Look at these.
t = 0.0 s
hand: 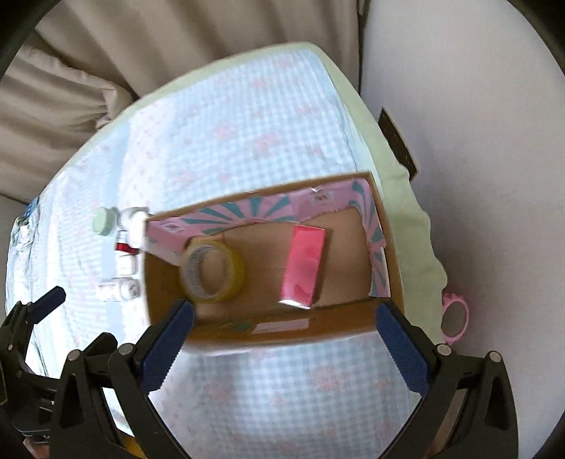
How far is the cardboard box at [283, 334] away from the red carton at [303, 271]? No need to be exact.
Close to 8cm.
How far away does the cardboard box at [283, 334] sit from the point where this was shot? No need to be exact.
Roughly 21cm.
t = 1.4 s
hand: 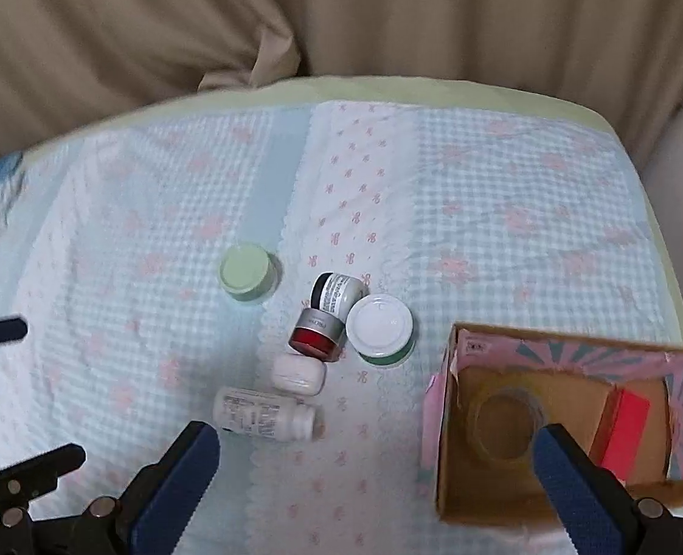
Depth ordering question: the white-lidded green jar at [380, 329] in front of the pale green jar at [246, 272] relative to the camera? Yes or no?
yes
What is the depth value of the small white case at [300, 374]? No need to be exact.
Somewhere near 38cm.
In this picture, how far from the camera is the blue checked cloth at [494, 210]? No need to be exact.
Close to 46cm.
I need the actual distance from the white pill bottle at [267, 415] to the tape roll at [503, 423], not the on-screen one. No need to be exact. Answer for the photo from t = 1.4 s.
24cm or so.
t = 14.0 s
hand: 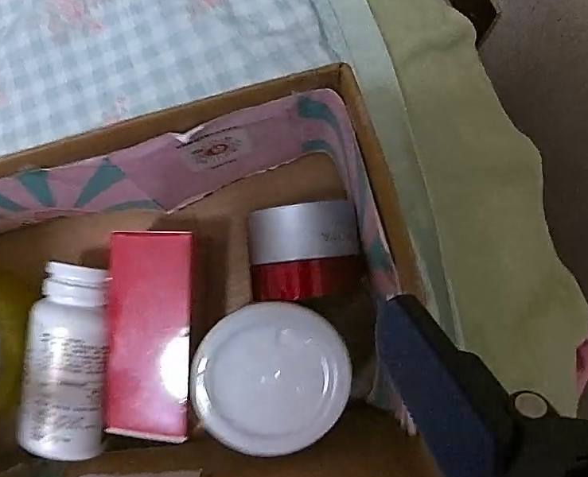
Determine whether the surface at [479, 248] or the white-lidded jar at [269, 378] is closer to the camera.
The white-lidded jar at [269, 378] is the nearer one.
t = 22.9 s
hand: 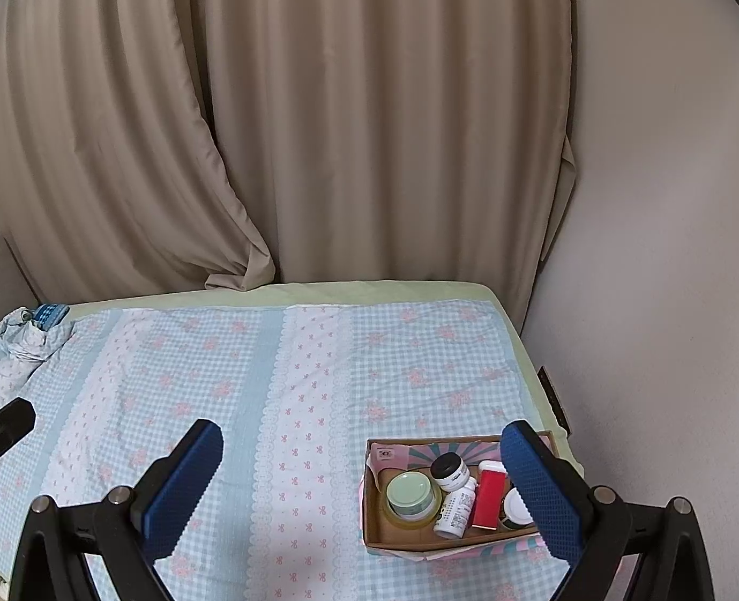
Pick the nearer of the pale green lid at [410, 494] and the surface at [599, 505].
The surface at [599, 505] is the nearer one.
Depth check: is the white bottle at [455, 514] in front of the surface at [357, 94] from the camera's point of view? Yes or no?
yes
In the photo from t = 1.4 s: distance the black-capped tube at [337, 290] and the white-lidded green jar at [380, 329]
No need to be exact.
Roughly 6cm.
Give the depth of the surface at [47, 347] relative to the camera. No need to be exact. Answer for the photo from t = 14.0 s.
Maybe 21cm.
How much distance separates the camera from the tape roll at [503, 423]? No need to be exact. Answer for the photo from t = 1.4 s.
It's about 33cm away.
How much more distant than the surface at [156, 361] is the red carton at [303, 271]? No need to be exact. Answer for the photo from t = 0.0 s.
20cm behind.
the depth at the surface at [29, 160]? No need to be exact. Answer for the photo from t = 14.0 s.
The depth is 17cm.
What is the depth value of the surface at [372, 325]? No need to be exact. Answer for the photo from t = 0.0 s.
About 19cm from the camera.
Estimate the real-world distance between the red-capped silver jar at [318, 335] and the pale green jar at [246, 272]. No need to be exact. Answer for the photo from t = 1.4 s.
Straight line: 12cm.
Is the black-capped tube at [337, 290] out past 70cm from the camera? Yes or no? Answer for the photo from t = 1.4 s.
no
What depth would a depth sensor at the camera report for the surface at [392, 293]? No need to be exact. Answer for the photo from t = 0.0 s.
20cm, roughly.
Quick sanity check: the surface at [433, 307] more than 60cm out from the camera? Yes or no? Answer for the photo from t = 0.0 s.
no
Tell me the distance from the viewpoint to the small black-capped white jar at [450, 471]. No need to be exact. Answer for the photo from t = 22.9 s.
Looks like 44cm.
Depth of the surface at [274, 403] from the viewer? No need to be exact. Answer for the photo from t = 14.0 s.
It's 20cm away.
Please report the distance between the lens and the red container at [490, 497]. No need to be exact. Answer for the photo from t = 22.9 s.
About 42cm from the camera.
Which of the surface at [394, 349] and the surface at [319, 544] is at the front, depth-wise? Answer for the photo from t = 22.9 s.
It's the surface at [319, 544].
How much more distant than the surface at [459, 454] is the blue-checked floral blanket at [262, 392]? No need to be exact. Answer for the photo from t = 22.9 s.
Depth difference is 17cm.
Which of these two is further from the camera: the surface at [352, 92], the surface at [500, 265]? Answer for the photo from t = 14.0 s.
The surface at [500, 265] is deeper.
